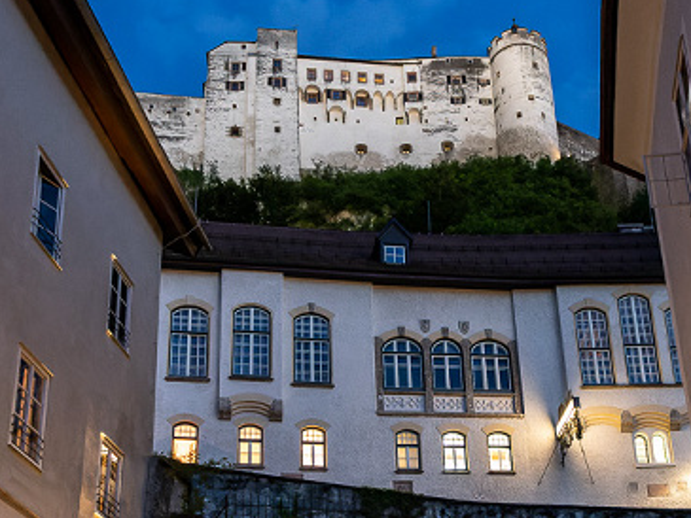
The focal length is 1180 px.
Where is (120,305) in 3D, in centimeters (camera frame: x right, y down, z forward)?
(-357, 74, 1880)

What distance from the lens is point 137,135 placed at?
61.3 ft

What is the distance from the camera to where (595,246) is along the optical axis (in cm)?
3679

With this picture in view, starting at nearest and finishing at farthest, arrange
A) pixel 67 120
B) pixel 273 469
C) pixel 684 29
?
pixel 684 29 < pixel 67 120 < pixel 273 469

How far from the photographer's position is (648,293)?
1342 inches

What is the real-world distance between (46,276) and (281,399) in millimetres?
16695

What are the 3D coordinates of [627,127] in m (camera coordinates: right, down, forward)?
(3.96, -1.84, 16.62)

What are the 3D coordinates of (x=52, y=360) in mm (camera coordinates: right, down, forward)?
(-3765, 1304, 15232)

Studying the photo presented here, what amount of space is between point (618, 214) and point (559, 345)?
30.8 metres

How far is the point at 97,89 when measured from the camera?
17.3 metres

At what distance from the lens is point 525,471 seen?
105ft

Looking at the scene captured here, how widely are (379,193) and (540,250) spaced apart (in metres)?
32.5

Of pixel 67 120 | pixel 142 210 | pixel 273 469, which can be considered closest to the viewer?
pixel 67 120

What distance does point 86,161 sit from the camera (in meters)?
17.5

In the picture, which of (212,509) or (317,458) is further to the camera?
(317,458)

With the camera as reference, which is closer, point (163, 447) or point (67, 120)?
point (67, 120)

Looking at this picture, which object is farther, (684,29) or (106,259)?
(106,259)

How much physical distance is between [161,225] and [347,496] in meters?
5.86

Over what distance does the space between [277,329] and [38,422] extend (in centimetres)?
1781

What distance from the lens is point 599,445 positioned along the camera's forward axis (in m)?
32.0

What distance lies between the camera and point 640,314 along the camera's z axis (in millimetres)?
33879

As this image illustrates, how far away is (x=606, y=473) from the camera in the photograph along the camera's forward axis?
31.6 m

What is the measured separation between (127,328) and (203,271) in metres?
13.8
